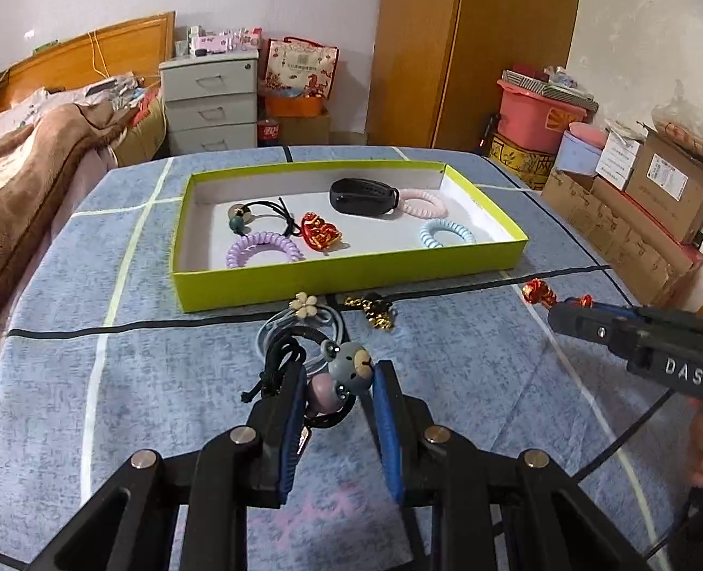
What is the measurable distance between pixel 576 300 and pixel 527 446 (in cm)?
9.2

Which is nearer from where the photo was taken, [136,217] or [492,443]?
[492,443]

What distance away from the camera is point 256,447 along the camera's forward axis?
73 mm

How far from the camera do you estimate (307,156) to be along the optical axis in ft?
1.278

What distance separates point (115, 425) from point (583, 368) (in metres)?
0.308

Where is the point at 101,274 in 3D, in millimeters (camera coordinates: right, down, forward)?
(-196, -9, 208)

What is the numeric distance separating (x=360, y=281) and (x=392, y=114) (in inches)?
54.83

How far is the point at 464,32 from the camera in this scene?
804 millimetres

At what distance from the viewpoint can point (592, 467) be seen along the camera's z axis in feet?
0.463

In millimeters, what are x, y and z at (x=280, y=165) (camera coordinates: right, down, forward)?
(-68, -116, 302)

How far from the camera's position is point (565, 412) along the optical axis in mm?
172

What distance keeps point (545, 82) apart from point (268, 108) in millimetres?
1194

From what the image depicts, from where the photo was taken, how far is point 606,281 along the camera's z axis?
285 millimetres

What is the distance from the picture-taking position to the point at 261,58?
1.270 m

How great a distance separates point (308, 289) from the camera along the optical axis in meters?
0.215

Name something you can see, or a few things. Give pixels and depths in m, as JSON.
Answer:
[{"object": "red gift bag", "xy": [301, 68], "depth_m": 1.336}]

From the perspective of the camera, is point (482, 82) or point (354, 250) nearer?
point (354, 250)

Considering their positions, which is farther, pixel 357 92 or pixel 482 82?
pixel 357 92
